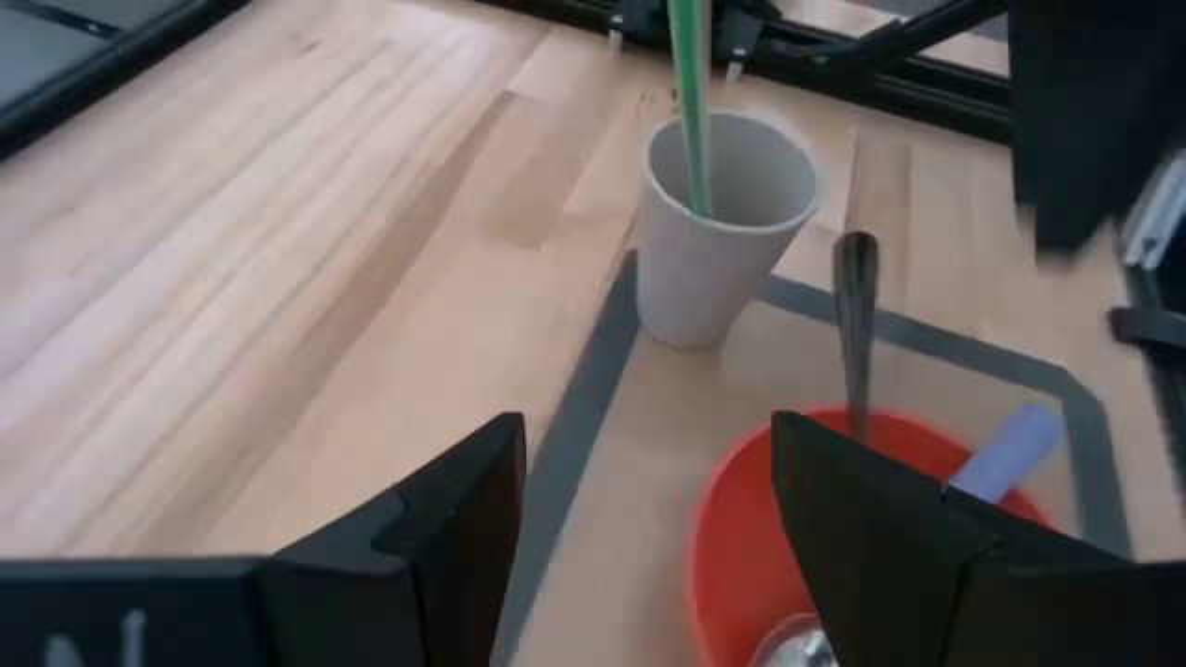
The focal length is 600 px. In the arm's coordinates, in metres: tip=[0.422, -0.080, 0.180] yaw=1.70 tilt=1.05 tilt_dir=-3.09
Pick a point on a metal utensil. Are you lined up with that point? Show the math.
Metal utensil: at (853, 319)
Where the gripper would land, going straight down: (566, 662)
Error right in the picture ≈ 0.107 m
Error up in the picture ≈ 0.109 m
Picture right, in the arm's axes = (cos(yaw), sin(yaw)) = (cos(1.70), sin(1.70)) = (-0.129, 0.992)
Picture up, in the arm's axes = (-sin(yaw), cos(yaw)) = (-0.992, -0.129)
Move = error right * picture right + error up * picture up = 0.107 * (-0.129, 0.992) + 0.109 * (-0.992, -0.129) = (-0.122, 0.092) m
New position = tip + move = (0.422, -0.080) + (-0.122, 0.092) = (0.300, 0.012) m
Length of the move = sqrt((-0.122)^2 + 0.092^2) = 0.153 m
Lined up (within 0.02 m)? 0.153 >= 0.02, so no
